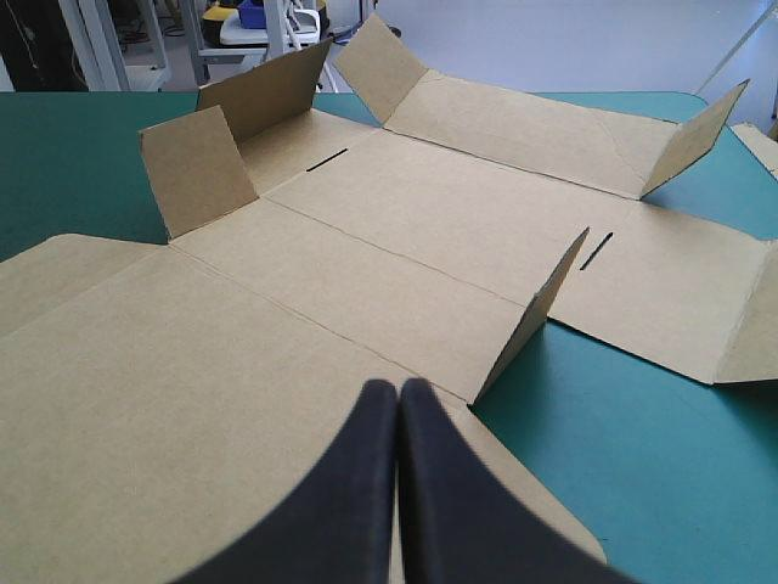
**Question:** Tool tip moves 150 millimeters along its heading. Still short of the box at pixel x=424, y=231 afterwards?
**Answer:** yes

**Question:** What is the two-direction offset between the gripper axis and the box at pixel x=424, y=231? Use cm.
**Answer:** 2.8 centimeters to the right, then 7.5 centimeters down

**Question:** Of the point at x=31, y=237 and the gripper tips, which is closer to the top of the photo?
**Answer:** the point at x=31, y=237

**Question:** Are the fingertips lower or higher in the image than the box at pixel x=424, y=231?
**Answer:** lower

